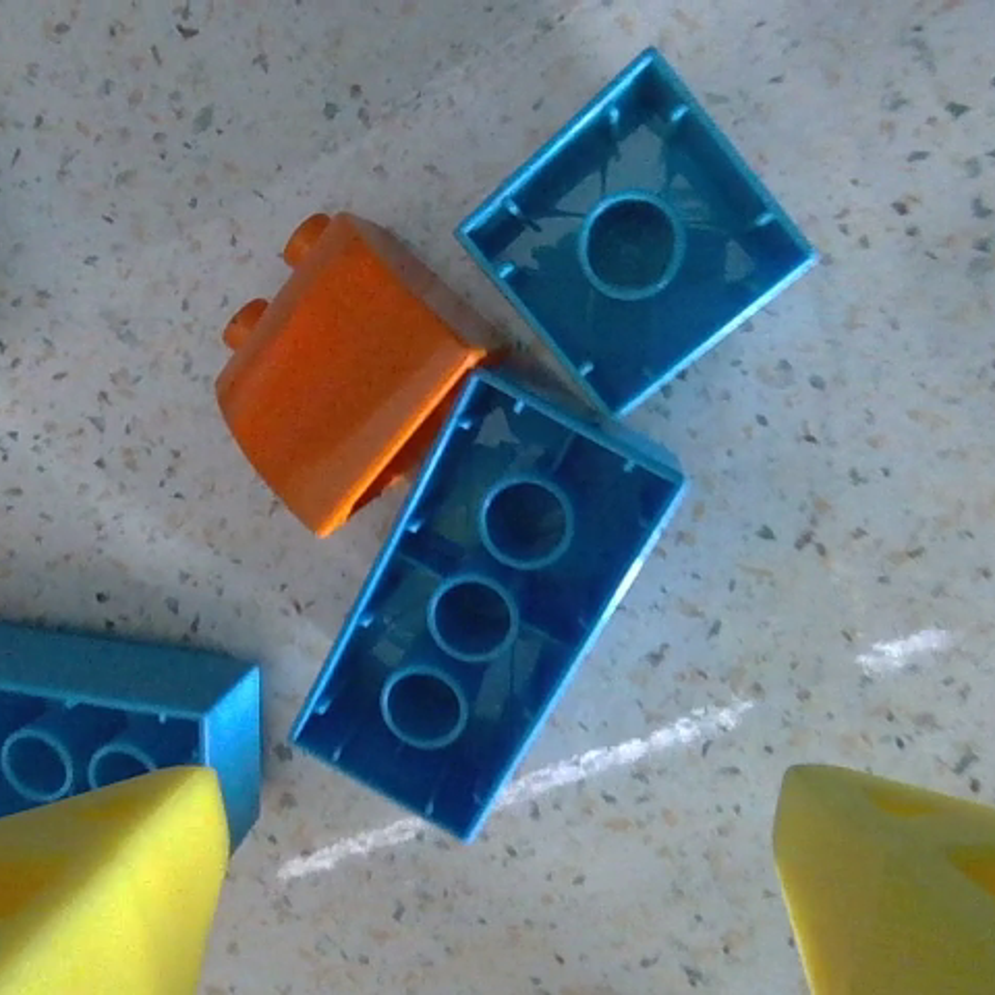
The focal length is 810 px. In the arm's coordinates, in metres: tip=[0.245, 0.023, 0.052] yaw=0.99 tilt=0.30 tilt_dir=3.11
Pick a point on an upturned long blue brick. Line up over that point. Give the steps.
Upturned long blue brick: at (488, 602)
Going straight down, the gripper lands at: (522, 719)
Offset right in the picture ≈ -0.007 m
Offset up in the picture ≈ 0.014 m
Picture right, in the arm's axes = (cos(yaw), sin(yaw)) = (cos(0.99), sin(0.99)) = (0.549, 0.836)
Picture up, in the arm's axes = (-sin(yaw), cos(yaw)) = (-0.836, 0.549)
Move = offset right × picture right + offset up × picture up = -0.007 × (0.549, 0.836) + 0.014 × (-0.836, 0.549) = (-0.016, 0.002) m
New position = tip + move = (0.245, 0.023) + (-0.016, 0.002) = (0.229, 0.025) m
Distance to move = √((-0.016)² + 0.002²) = 0.016 m
Lined up to begin with (within 0.02 m)? 0.016 < 0.02, so yes
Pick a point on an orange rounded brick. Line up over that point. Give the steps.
Orange rounded brick: at (340, 374)
Going straight down, the gripper lands at: (522, 719)
Offset right in the picture ≈ -0.022 m
Offset up in the picture ≈ 0.049 m
Picture right, in the arm's axes = (cos(yaw), sin(yaw)) = (cos(0.99), sin(0.99)) = (0.549, 0.836)
Picture up, in the arm's axes = (-sin(yaw), cos(yaw)) = (-0.836, 0.549)
Move = offset right × picture right + offset up × picture up = -0.022 × (0.549, 0.836) + 0.049 × (-0.836, 0.549) = (-0.053, 0.009) m
New position = tip + move = (0.245, 0.023) + (-0.053, 0.009) = (0.192, 0.032) m
Distance to move = √((-0.053)² + 0.009²) = 0.054 m
Lined up to begin with (within 0.02 m)? 0.054 ≥ 0.02, so no
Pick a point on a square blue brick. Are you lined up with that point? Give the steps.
Square blue brick: at (633, 231)
Going straight down, the gripper lands at: (522, 719)
Offset right in the picture ≈ 0.014 m
Offset up in the picture ≈ 0.066 m
Picture right, in the arm's axes = (cos(yaw), sin(yaw)) = (cos(0.99), sin(0.99)) = (0.549, 0.836)
Picture up, in the arm's axes = (-sin(yaw), cos(yaw)) = (-0.836, 0.549)
Move = offset right × picture right + offset up × picture up = 0.014 × (0.549, 0.836) + 0.066 × (-0.836, 0.549) = (-0.047, 0.048) m
New position = tip + move = (0.245, 0.023) + (-0.047, 0.048) = (0.198, 0.071) m
Distance to move = √((-0.047)² + 0.048²) = 0.067 m
Lined up (within 0.02 m)? 0.067 ≥ 0.02, so no
